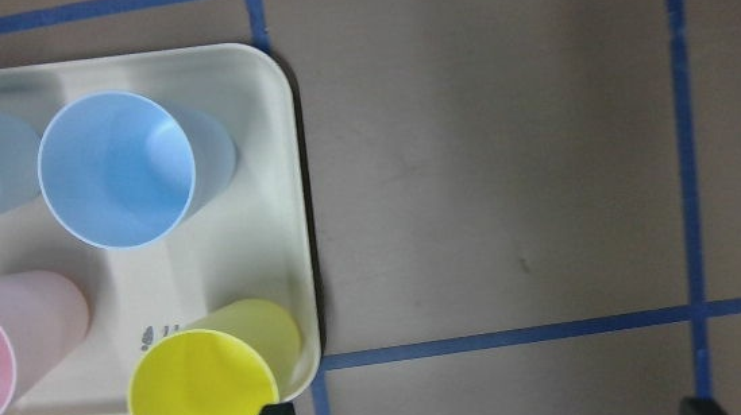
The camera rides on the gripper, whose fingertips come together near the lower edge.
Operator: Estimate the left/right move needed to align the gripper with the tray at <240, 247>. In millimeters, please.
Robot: left by 134 mm
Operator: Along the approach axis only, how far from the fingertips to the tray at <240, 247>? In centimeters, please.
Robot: 22.6 cm
